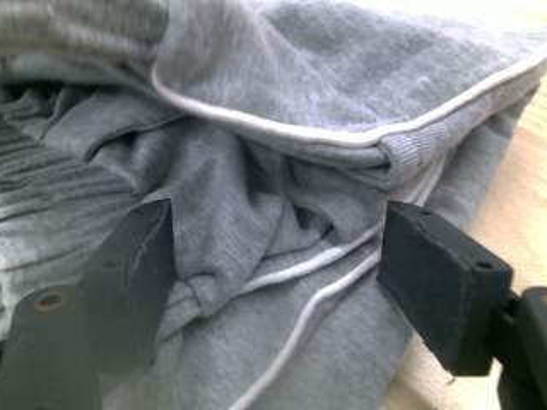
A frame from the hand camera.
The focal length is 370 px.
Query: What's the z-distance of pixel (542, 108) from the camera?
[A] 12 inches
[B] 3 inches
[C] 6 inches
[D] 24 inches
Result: C
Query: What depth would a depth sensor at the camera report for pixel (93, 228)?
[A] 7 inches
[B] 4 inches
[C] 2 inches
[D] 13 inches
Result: B
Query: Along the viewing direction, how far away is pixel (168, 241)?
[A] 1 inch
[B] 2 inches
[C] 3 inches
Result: C
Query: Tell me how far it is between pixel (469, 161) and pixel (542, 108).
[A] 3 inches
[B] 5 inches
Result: A
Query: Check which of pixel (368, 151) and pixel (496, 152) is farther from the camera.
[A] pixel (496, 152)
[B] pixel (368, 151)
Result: A
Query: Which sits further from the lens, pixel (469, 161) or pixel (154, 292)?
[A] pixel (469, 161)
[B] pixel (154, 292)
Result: A
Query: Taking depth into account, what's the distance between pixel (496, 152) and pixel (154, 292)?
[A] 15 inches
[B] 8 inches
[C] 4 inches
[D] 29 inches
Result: C
